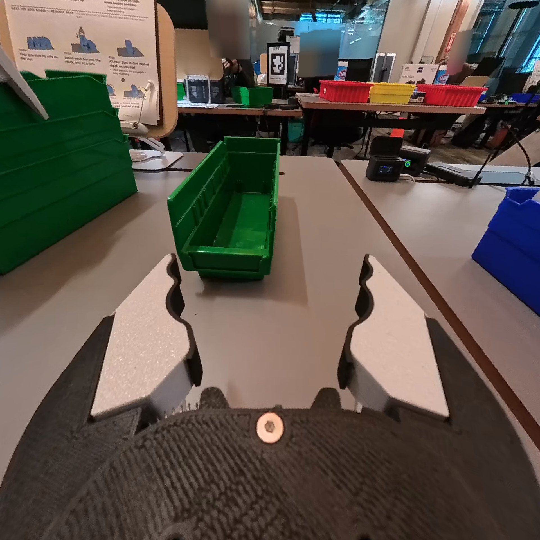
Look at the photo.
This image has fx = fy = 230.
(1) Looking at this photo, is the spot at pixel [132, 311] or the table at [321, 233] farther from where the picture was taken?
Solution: The table at [321, 233]
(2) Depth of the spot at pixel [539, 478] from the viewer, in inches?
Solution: 5.9 inches
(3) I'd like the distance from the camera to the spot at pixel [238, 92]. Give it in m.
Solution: 1.691 meters
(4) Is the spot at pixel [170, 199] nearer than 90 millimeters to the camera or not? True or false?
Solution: False
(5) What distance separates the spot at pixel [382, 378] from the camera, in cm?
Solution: 6.3 centimeters
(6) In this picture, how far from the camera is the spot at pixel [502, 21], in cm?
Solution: 434.1 centimeters
